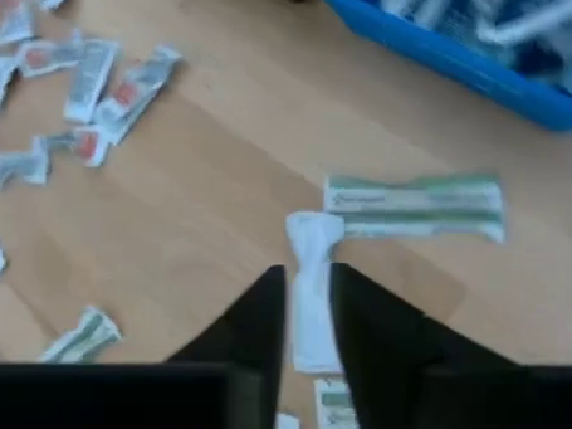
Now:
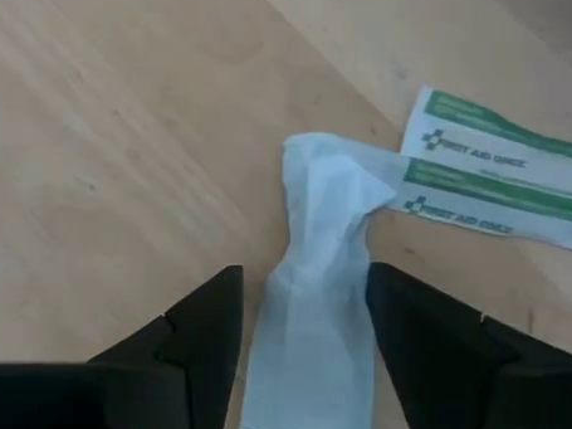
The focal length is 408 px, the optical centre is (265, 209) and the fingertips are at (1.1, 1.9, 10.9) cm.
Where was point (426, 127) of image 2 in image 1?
[333, 194]
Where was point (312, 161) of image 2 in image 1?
[299, 226]
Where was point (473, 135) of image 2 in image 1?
[354, 191]
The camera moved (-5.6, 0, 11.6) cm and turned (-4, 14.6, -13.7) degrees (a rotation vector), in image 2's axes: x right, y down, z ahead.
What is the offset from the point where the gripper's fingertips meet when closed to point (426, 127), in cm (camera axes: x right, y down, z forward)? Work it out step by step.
Match in image 1: (333, 194)
Lens distortion: small
Without the rotation = (333, 194) rotated by (4, -14.6, 13.7) degrees = (234, 170)
Shift in x = 234 - 426 = -192 px
Pixels from centre = 234 - 265 = -31 px
Depth = (focal length * move right - pixels from centre * move ahead) / shift = (408 * (-5.6) - (-31) * 11.6) / (-192) = (-2284.8 - (-359.6)) / (-192) = -1925.2 / (-192) = 10.0 cm
Right of the camera = (x - centre x) * depth / focal length = (426 - 265) * 10.0 / 408 = 3.9 cm
Down from the camera = (y - centre y) * depth / focal length = (127 - 209) * 10.0 / 408 = -2.0 cm
From the fingertips = (right, down, depth) - fingertips = (3.9, -2.0, 10.0) - (1.1, 1.9, 10.9) = (2.8, -3.9, -0.9) cm
If I closed now, would that point be between the fingertips? no
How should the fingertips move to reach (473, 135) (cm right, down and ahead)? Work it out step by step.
Match in image 1: (354, 191)
Lens distortion: small
Without the rotation = (354, 191) rotated by (4, -14.6, 13.7) degrees = (255, 172)
Shift in x = 255 - 473 = -218 px
Pixels from centre = 255 - 265 = -10 px
Depth = (focal length * move right - pixels from centre * move ahead) / shift = (408 * (-5.6) - (-10) * 11.6) / (-218) = (-2284.8 - (-116)) / (-218) = -2168.8 / (-218) = 9.9 cm
Right of the camera = (x - centre x) * depth / focal length = (473 - 265) * 9.9 / 408 = 5.0 cm
Down from the camera = (y - centre y) * depth / focal length = (135 - 209) * 9.9 / 408 = -1.8 cm
From the fingertips = (right, down, depth) - fingertips = (5.0, -1.8, 9.9) - (1.1, 1.9, 10.9) = (3.9, -3.7, -1.0) cm
If I closed now, would that point be between the fingertips? no
